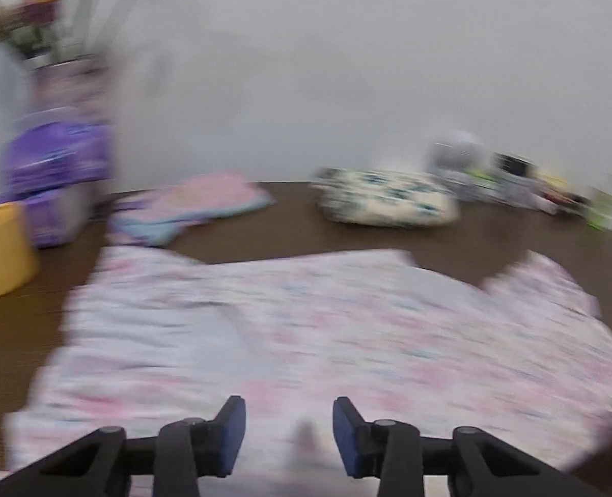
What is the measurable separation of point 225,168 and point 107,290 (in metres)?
0.415

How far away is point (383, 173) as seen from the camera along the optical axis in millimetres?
569

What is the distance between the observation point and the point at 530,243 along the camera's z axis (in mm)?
538

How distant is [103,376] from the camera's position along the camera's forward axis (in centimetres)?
20.9

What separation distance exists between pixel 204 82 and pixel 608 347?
67.9cm

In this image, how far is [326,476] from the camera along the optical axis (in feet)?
0.555

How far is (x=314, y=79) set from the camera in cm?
62.7

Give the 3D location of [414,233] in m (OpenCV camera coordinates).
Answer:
(0.146, -0.023, 0.501)

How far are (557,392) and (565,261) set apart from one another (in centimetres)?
34.3

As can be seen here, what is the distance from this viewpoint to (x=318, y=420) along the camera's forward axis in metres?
0.203

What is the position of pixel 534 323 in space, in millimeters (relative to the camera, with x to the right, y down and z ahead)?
(225, 64, 316)

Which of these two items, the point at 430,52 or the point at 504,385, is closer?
the point at 504,385

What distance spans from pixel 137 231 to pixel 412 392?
349 mm

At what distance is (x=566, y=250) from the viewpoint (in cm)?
53.6

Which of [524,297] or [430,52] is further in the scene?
[430,52]

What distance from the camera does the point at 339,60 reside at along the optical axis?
620mm

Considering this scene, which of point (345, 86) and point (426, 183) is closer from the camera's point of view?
point (426, 183)

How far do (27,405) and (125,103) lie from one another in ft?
1.753

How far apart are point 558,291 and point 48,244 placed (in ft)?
2.036

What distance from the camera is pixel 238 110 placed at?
0.623m

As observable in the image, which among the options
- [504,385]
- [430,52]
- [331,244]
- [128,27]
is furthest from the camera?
[430,52]

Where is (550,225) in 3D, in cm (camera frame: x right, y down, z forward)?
(49.2, -6.8, 65.2)

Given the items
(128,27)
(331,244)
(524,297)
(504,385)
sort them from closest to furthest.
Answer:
(504,385) → (524,297) → (331,244) → (128,27)
